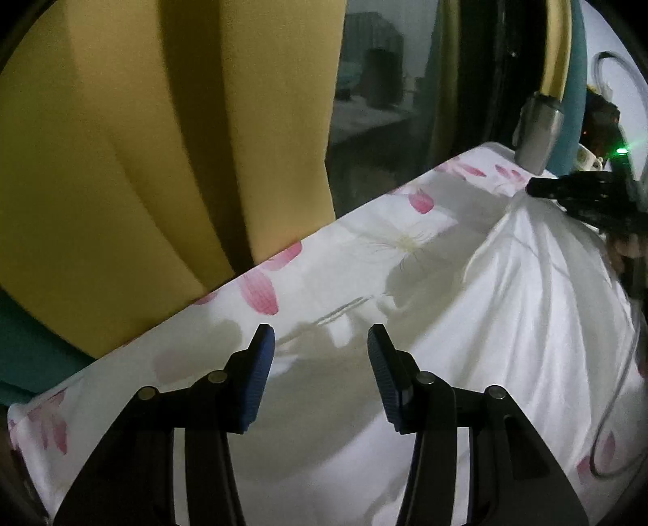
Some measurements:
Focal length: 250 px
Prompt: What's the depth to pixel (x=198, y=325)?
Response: 171 millimeters

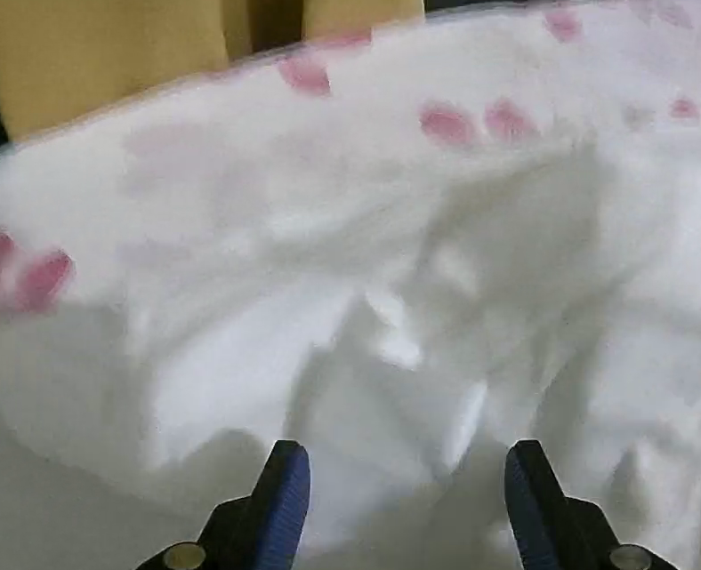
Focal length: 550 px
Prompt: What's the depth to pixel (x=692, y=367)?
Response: 173 millimeters

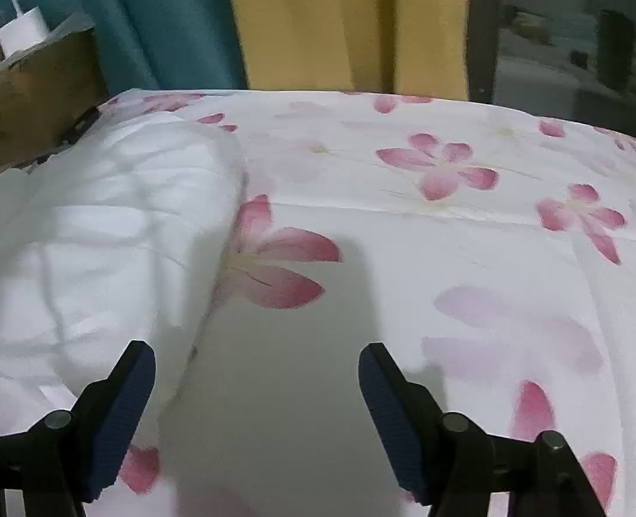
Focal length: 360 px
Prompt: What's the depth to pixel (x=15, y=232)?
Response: 168 millimeters

